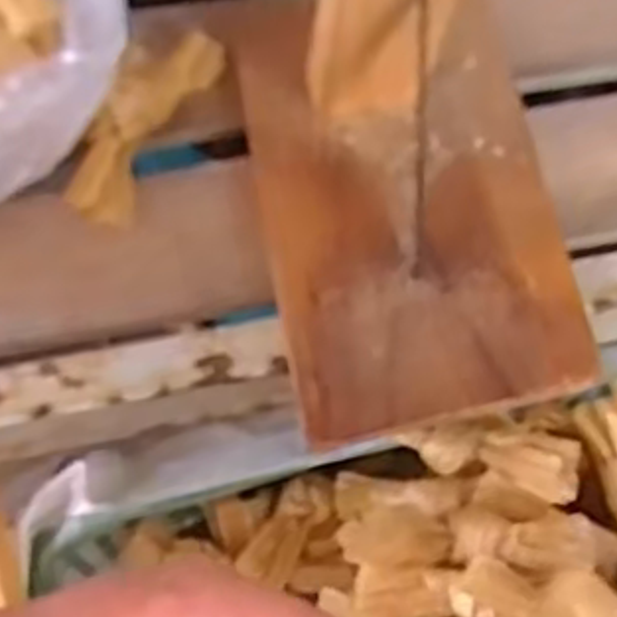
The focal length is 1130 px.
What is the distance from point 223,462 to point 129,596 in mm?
227

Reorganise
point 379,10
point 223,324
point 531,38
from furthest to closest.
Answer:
1. point 531,38
2. point 223,324
3. point 379,10

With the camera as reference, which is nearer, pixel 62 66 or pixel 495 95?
pixel 62 66

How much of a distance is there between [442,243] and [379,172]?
3.6cm

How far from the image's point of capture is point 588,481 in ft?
1.352

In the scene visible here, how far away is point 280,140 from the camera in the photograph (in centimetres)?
40.8

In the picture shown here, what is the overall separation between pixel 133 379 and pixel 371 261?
0.295 feet

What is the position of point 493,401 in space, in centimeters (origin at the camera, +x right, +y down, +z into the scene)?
(6.1, 3.0, 36.9)

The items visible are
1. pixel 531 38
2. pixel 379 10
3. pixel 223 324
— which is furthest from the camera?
pixel 531 38

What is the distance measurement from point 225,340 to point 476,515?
105 millimetres

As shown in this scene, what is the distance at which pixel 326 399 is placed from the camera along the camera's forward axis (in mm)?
368

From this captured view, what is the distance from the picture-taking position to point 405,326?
1.237ft

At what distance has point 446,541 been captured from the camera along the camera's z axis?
0.386m

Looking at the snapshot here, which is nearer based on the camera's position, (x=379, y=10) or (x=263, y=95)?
(x=379, y=10)

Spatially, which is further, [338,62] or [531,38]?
[531,38]

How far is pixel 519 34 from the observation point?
439 millimetres

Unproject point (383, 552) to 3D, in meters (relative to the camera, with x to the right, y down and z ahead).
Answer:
(0.025, 0.082, 0.381)

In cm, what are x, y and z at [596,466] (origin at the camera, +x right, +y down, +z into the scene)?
(10.5, 5.8, 40.8)

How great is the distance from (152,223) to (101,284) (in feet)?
0.095

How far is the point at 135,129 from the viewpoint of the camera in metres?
0.402

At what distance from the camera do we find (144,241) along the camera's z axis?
40.8cm

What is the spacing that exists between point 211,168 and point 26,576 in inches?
6.10

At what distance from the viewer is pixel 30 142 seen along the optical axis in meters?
0.368
